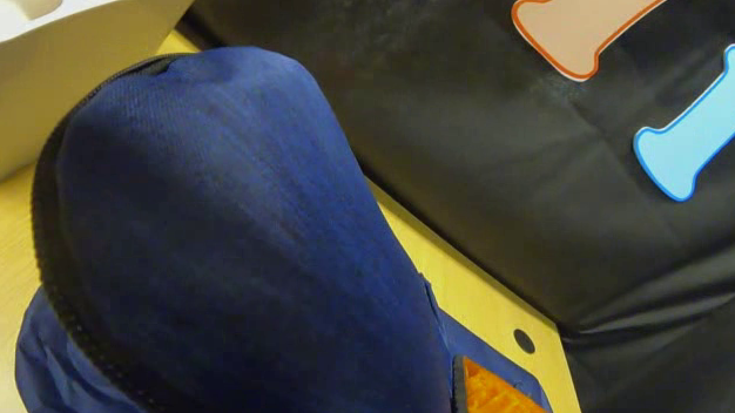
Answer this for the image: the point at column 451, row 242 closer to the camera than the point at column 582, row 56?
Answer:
no
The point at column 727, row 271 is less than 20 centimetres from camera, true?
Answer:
no
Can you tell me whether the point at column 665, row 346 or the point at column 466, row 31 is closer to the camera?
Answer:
the point at column 466, row 31
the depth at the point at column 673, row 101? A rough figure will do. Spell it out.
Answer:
thirty-six centimetres
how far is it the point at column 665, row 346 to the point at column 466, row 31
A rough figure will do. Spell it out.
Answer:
eighty centimetres
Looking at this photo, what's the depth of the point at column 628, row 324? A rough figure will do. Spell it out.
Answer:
fifty-six centimetres
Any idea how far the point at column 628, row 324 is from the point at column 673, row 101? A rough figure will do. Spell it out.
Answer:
forty-eight centimetres
